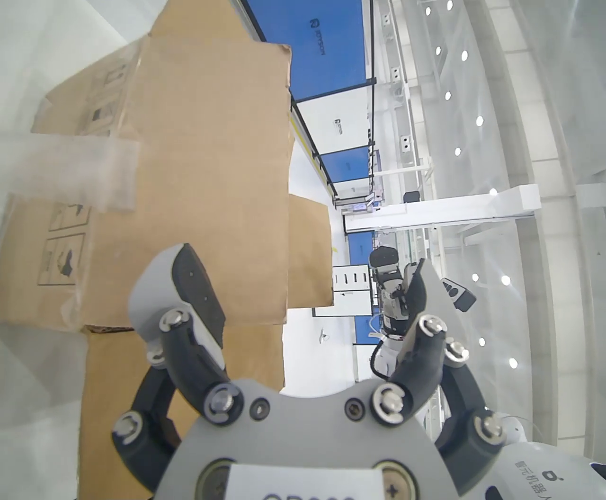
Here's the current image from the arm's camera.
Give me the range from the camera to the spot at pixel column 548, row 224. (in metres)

3.58 metres

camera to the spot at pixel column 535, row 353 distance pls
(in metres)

4.05 metres

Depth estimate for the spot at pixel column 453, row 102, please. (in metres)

5.13 metres

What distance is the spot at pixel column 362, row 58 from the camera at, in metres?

2.23 metres

